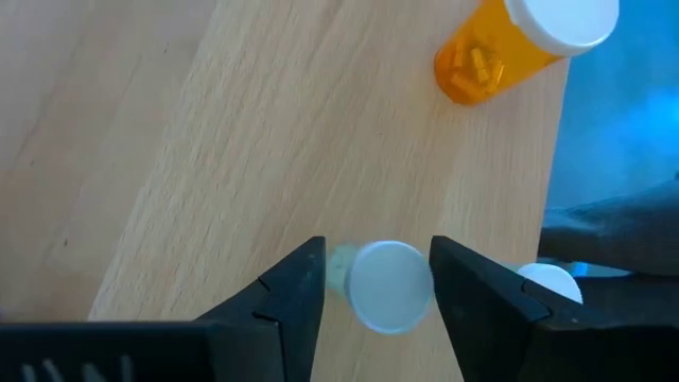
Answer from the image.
Question: The wide orange bottle at (509, 48): less than 10 in from camera?
1: No
2: Yes
Answer: 2

Question: The white cap at (387, 285): less than 6.2 in from camera?
1: Yes
2: No
Answer: 1

Question: The surface at (558, 92): less than 20 in from camera?
1: No
2: Yes
Answer: 2

Question: The surface at (49, 38): less than 19 in from camera?
1: No
2: Yes
Answer: 2

Question: The pale shelf at (266, 139): less than 8 in from camera?
1: Yes
2: No
Answer: 1

Question: The surface at (402, 132): less than 5 in from camera?
1: No
2: Yes
Answer: 1

Question: whats closer to the camera the surface at (338, 310) or the surface at (543, 83)
1: the surface at (338, 310)
2: the surface at (543, 83)
Answer: 1

